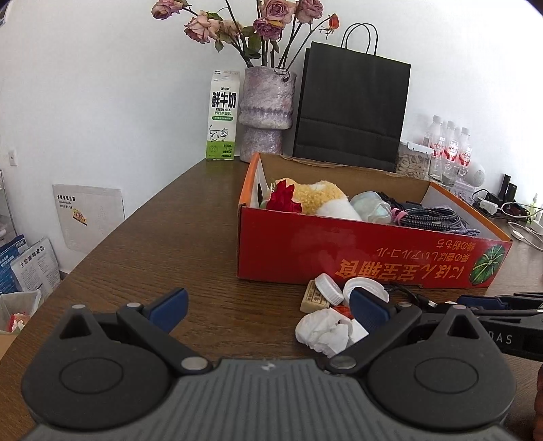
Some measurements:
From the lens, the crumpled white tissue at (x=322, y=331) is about 152mm away.
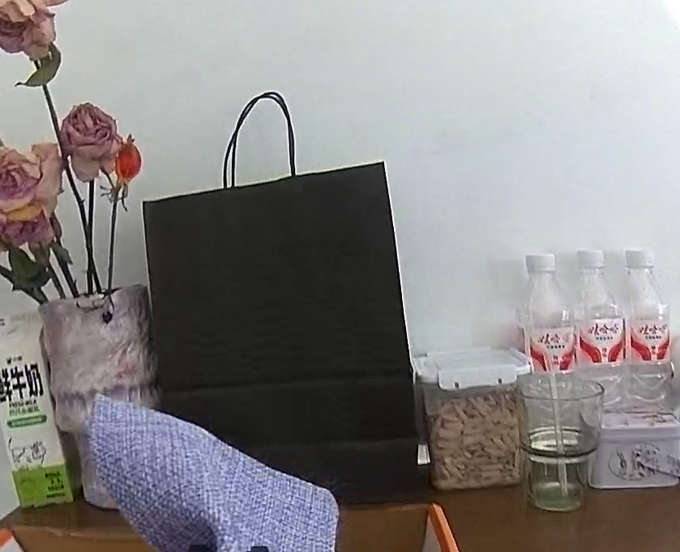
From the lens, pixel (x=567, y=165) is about 661mm away.
